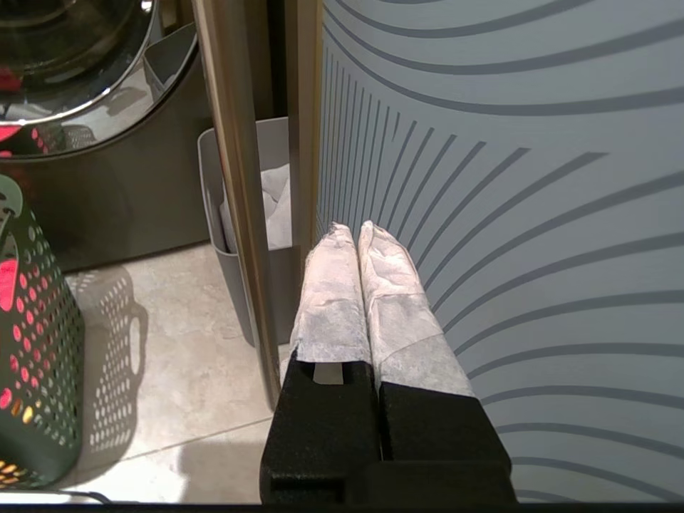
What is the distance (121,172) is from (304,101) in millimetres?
505

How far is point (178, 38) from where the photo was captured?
23.84 inches

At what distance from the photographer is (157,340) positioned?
82.1 cm

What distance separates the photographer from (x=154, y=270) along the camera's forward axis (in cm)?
91.0

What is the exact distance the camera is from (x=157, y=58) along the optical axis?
2.016 ft

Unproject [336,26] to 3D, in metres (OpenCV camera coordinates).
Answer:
(-0.004, -0.141, 0.281)

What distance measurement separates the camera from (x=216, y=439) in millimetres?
728

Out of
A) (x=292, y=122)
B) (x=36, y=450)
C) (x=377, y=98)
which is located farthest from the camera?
(x=36, y=450)

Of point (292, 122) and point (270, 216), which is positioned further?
point (270, 216)

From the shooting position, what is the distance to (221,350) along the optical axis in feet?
2.697

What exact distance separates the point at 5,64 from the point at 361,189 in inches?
21.58

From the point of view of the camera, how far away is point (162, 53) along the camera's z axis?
0.612 m

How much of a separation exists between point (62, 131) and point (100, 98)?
3.07 inches

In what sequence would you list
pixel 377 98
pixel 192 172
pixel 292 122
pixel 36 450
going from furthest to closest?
pixel 192 172 → pixel 36 450 → pixel 292 122 → pixel 377 98

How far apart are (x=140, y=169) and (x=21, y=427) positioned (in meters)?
0.417

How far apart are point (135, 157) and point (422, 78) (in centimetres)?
63.6

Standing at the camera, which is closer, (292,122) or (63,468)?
(292,122)

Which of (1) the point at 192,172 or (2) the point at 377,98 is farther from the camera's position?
(1) the point at 192,172

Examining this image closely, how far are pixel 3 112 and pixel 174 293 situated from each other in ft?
1.357

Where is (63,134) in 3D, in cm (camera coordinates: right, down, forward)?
(-40.6, -17.8, 64.3)

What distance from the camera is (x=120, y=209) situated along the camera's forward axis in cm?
79.6

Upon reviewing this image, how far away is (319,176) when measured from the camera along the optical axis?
39.5 cm

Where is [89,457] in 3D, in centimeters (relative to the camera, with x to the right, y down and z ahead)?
(-39.9, 31.6, 69.5)
